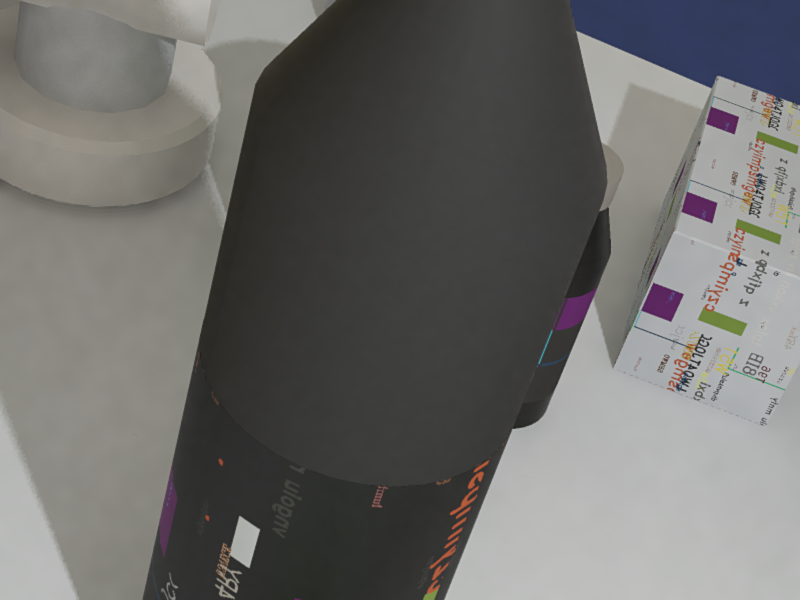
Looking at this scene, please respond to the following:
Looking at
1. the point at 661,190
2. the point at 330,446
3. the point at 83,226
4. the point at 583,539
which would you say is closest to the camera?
the point at 330,446

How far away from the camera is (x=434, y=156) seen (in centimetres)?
37.2

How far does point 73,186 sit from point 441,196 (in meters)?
0.367

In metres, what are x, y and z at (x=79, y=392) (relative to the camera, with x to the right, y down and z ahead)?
(-0.121, 0.035, 0.642)

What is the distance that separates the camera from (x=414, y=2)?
36.9cm

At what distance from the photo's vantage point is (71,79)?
70.5 cm

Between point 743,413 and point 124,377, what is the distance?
259 millimetres

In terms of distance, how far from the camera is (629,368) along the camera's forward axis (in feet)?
2.368

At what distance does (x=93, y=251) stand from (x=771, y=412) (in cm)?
29.0

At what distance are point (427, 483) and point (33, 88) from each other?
355 millimetres

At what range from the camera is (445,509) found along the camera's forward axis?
445mm

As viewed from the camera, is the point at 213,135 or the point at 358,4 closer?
the point at 358,4

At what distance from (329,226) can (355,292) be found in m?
0.017

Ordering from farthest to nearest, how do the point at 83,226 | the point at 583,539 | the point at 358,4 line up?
1. the point at 83,226
2. the point at 583,539
3. the point at 358,4

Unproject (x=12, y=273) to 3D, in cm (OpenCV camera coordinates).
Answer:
(-15.5, -1.1, 68.2)

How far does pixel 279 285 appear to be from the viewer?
0.400 metres

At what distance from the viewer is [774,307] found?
2.241 ft

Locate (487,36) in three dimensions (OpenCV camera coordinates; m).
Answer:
(0.019, -0.057, 0.367)

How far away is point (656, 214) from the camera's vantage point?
0.818 metres

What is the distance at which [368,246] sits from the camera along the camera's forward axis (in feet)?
1.244

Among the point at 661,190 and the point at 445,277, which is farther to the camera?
the point at 661,190

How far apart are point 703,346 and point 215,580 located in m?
0.302
